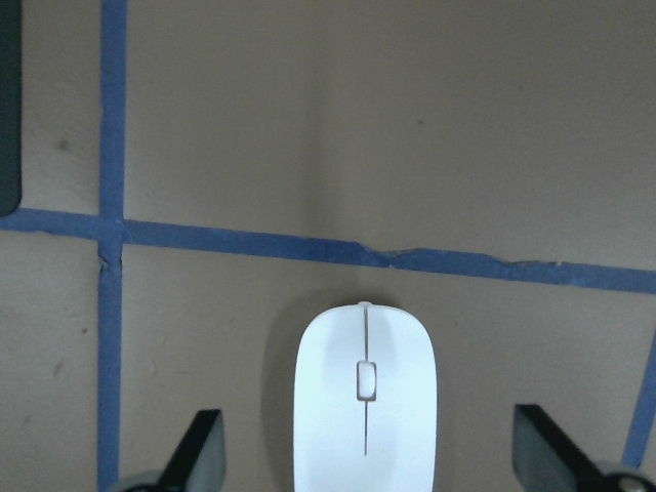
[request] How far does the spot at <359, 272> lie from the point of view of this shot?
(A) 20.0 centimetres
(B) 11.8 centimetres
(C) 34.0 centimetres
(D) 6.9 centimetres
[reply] A
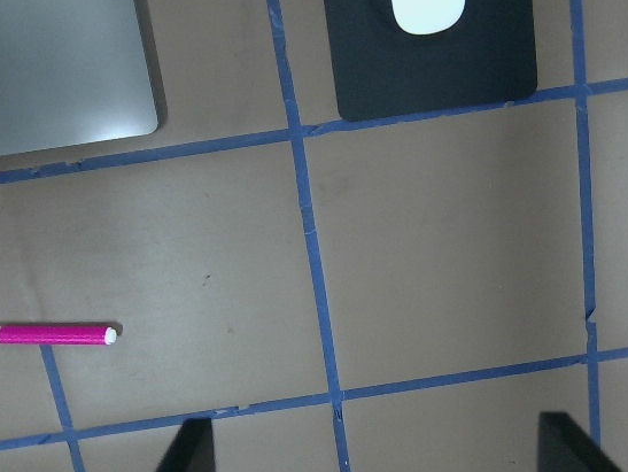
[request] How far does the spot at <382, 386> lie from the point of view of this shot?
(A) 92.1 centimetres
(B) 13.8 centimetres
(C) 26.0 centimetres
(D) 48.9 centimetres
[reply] D
